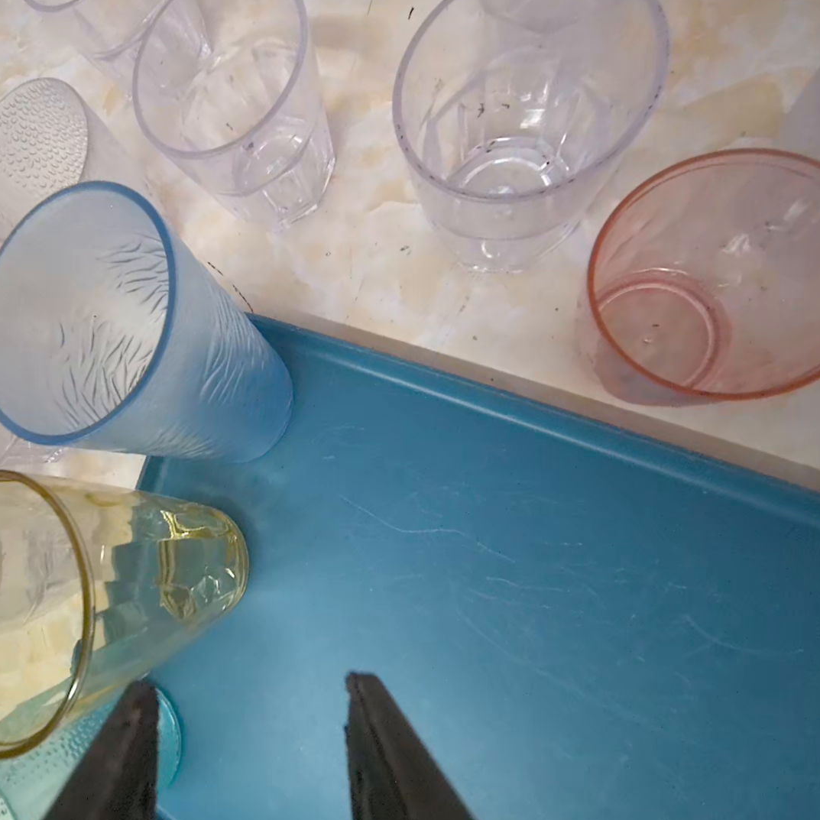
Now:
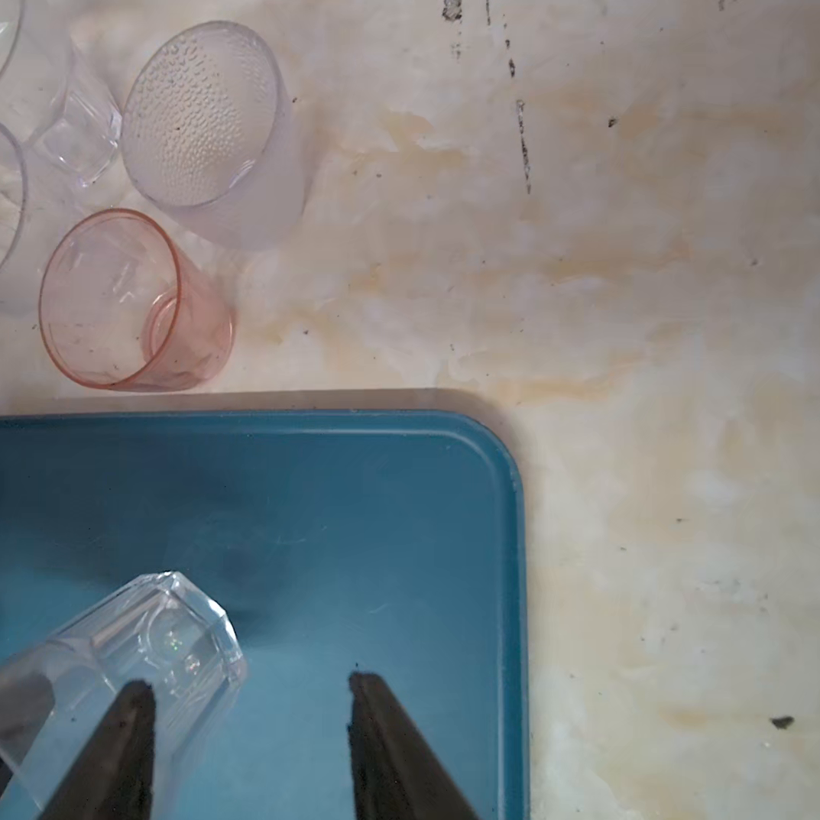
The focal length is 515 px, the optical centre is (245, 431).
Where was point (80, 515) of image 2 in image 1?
[414, 493]
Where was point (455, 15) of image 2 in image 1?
out of view
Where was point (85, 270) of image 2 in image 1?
[646, 217]
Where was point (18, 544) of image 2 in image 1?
[314, 494]
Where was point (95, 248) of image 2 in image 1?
[686, 193]
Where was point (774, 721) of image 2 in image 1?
out of view
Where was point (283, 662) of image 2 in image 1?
[669, 779]
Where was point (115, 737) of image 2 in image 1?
on the gripper
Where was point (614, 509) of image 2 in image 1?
out of view
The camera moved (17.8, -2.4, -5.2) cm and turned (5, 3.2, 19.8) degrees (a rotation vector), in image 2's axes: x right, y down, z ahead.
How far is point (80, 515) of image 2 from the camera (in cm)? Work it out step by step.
Match in image 1: (414, 493)
Lens distortion: small
Corrected for the turn = (414, 493) rotated by (-5, -3.2, -19.8) degrees = (403, 481)
Disparity in x = 403 - 80 = 323 px
Pixels from centre = 403 - 245 = 158 px
Depth = (focal length * move right - pixels from centre * move ahead) / disparity = (515 * 17.8 - 158 * (-5.2)) / 323 = (9167 - (-821.6)) / 323 = 9988.6 / 323 = 30.9 cm
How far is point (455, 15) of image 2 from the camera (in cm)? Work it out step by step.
Match in image 1: out of view, so can't triangulate
Depth ≈ 25.6 cm
